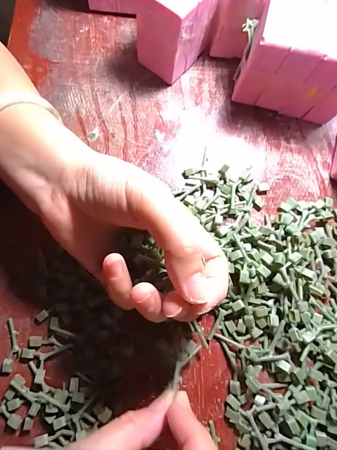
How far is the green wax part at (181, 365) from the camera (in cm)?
18.2
